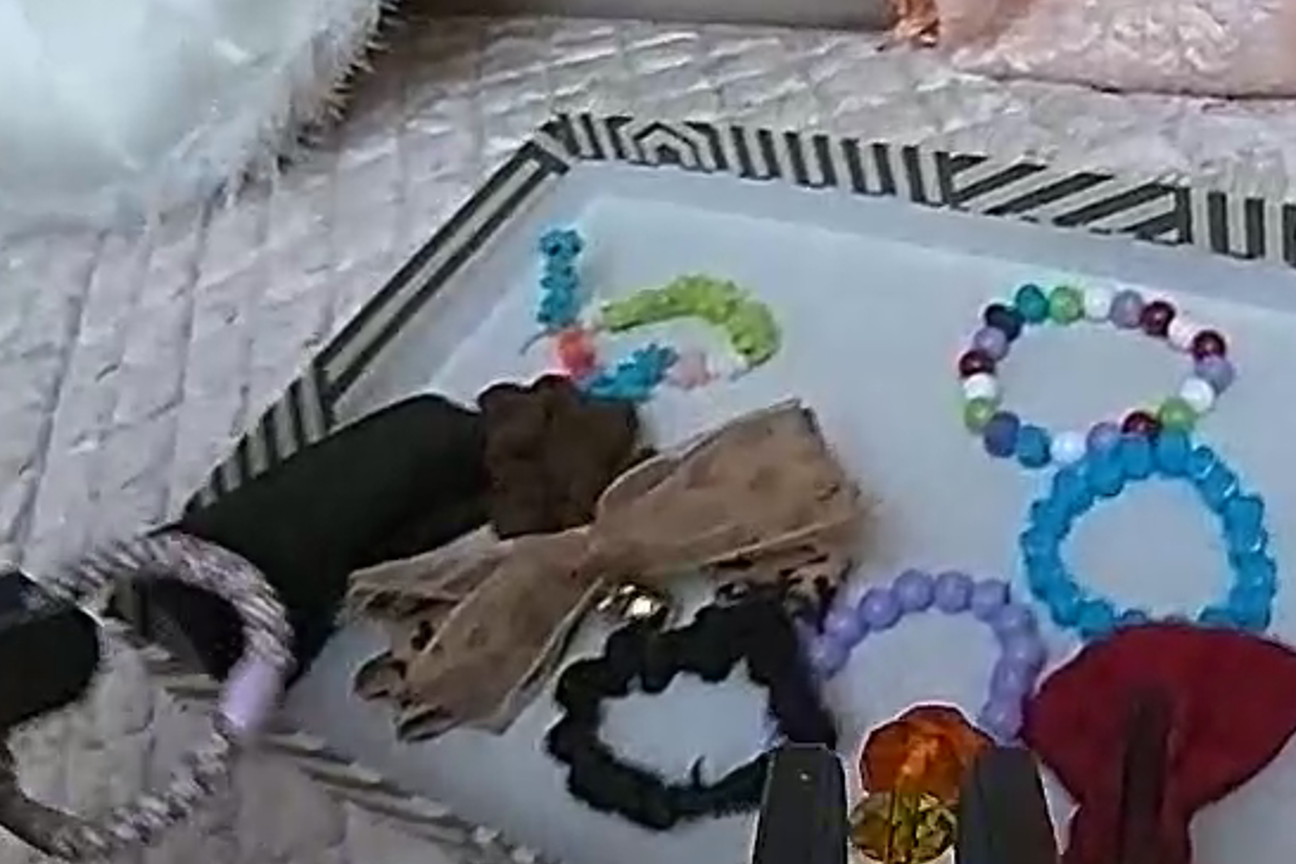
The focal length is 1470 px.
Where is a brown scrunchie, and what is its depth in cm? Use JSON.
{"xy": [558, 445], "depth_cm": 37.7}
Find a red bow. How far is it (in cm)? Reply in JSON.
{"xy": [1152, 725], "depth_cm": 28.4}
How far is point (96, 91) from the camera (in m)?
0.530
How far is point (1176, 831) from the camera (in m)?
0.275
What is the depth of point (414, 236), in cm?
52.3
